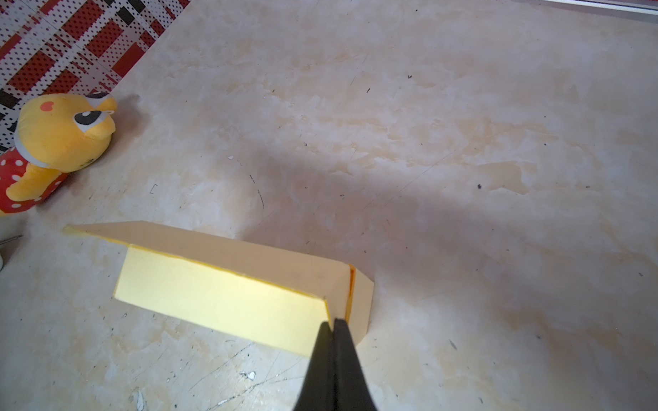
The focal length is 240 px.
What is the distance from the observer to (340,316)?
10.5 cm

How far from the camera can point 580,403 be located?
0.158 meters

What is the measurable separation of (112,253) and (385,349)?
33.9 centimetres

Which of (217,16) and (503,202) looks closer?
(503,202)

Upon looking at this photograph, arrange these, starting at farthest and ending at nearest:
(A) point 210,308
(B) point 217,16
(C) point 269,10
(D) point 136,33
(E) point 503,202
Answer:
1. (D) point 136,33
2. (B) point 217,16
3. (C) point 269,10
4. (E) point 503,202
5. (A) point 210,308

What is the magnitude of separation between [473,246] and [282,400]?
0.199 m

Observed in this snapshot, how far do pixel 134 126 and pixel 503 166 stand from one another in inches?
19.60

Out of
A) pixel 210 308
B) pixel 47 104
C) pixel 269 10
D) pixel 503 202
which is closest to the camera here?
pixel 210 308

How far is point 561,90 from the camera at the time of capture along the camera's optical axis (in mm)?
226

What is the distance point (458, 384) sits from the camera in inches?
6.93

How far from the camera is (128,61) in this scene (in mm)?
476

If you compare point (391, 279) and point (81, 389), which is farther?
point (81, 389)

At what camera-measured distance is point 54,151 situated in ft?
0.991

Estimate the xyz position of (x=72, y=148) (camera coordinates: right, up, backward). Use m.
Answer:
(-0.337, 0.070, -0.312)

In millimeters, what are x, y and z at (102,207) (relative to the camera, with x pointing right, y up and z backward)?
(-316, -3, -332)

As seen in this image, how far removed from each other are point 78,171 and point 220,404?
1.307 ft

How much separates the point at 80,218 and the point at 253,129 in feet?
0.910

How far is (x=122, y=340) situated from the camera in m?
0.256

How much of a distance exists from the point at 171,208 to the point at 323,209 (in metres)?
0.199

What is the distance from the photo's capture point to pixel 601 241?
0.182m

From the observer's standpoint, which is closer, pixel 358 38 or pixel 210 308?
pixel 210 308

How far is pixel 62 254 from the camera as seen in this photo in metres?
0.321

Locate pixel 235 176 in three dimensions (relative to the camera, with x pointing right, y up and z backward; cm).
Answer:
(-11.4, 3.3, -29.1)
